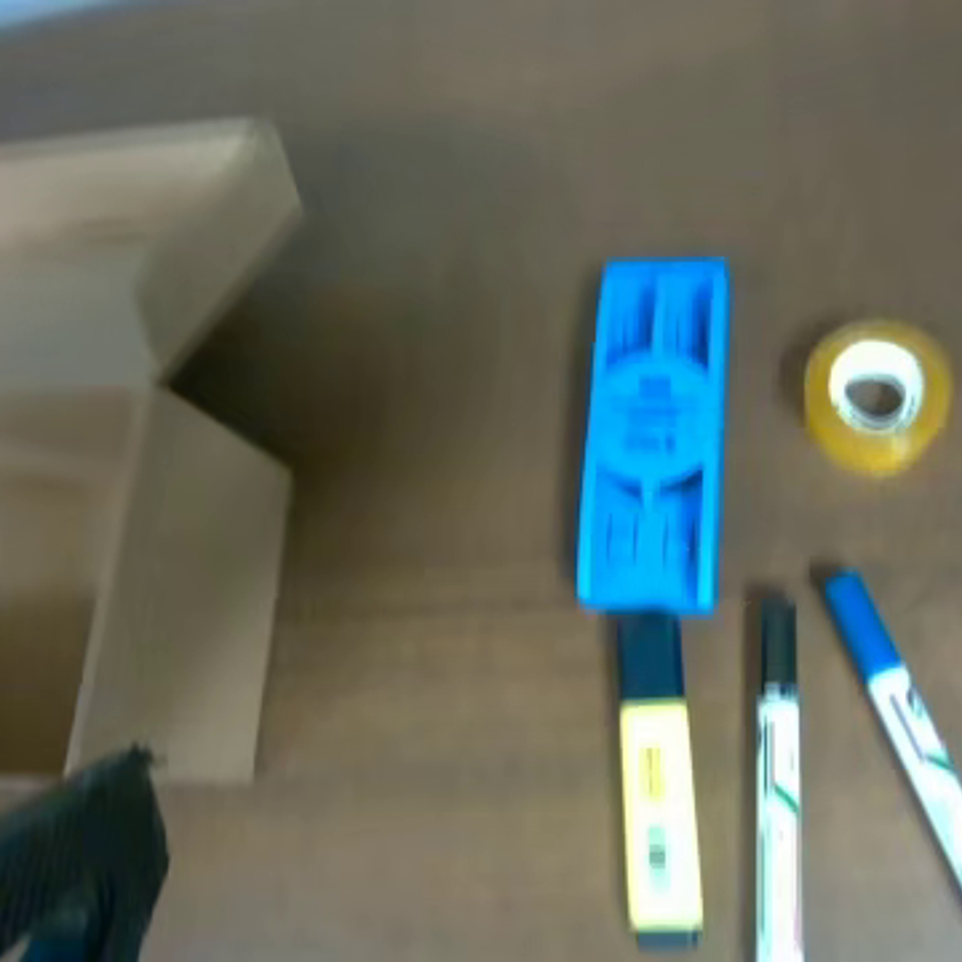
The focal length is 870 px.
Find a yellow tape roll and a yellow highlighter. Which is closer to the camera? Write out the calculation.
Yellow tape roll: pixel (877, 378), depth ~ 34.9 cm
Yellow highlighter: pixel (664, 867), depth ~ 30.4 cm
Depths: 30.4 < 34.9
Closer to the camera: yellow highlighter
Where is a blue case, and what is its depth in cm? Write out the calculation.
Location: (658, 370)
Endpoints: (645, 607), (660, 259)
Apparent span = sqrt((660 - 645)**2 + (607 - 259)**2) = 348 px
Physical span ~ 14.5 cm
Depth = focal length * physical span / apparent span = 870 * 14.5 / 348 = 36.2 cm
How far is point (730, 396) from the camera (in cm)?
36.5
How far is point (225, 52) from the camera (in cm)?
47.8
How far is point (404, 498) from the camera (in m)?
0.38
